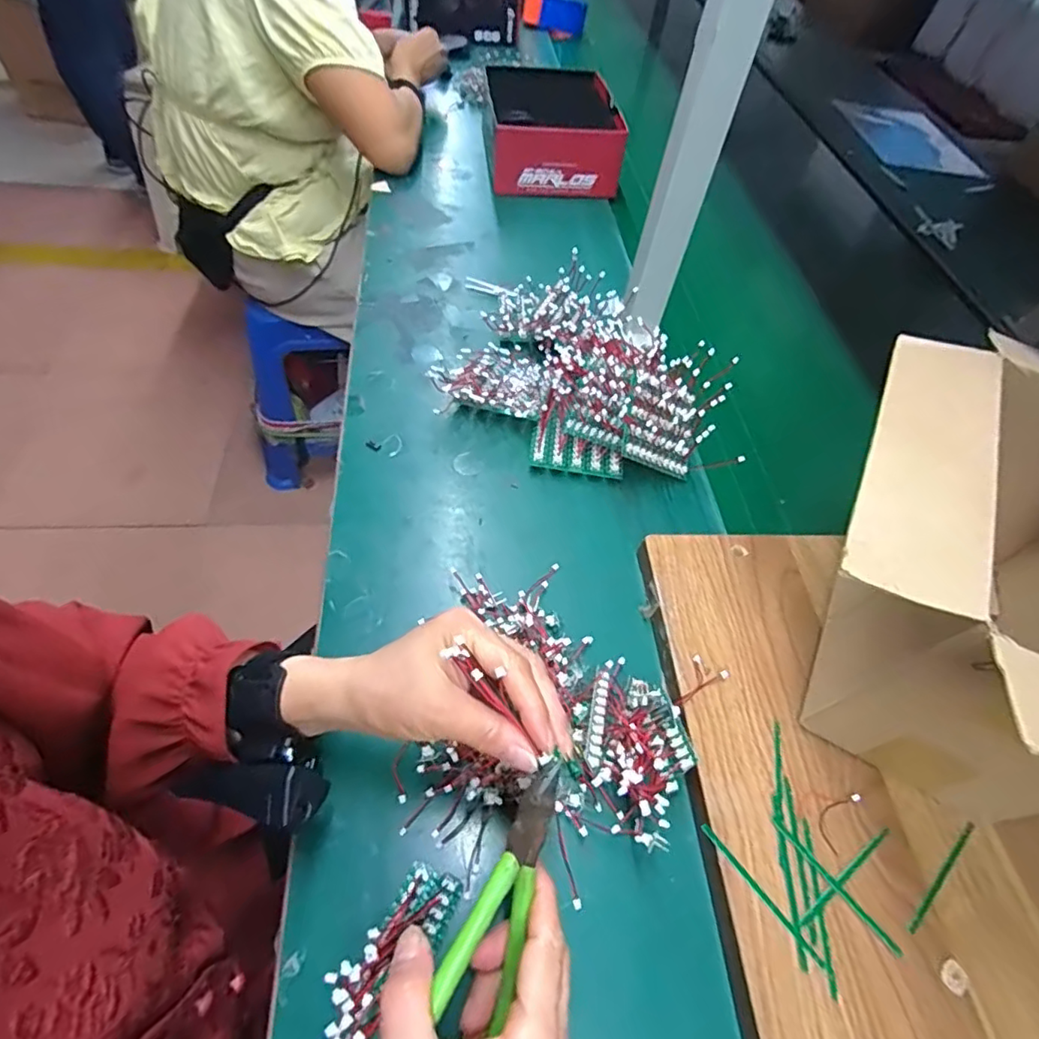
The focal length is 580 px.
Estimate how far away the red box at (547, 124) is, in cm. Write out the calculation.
Opposite edges: (484, 131), (628, 131)
Physical size ≈ 22.5 cm
Size in the image = 628 - 484 = 144 px
Depth = focal length × physical size / size in the image = 580 × 22.5 / 144 = 90.6 cm
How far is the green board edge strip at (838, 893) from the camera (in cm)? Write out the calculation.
Opposite edges: (779, 827), (902, 952)
Physical size ≈ 10.5 cm
Size in the image = √((902 - 779)² + (952 - 827)²) = 175 px
Depth = focal length × physical size / size in the image = 580 × 10.5 / 175 = 34.8 cm
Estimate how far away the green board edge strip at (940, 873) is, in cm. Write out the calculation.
Opposite edges: (971, 823), (910, 933)
Physical size ≈ 7.7 cm
Size in the image = √((971 - 910)² + (933 - 823)²) = 126 px
Depth = focal length × physical size / size in the image = 580 × 7.7 / 126 = 35.4 cm
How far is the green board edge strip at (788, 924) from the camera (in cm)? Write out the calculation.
Opposite edges: (703, 832), (830, 980)
Physical size ≈ 11.4 cm
Size in the image = √((830 - 703)² + (980 - 832)²) = 195 px
Depth = focal length × physical size / size in the image = 580 × 11.4 / 195 = 33.9 cm
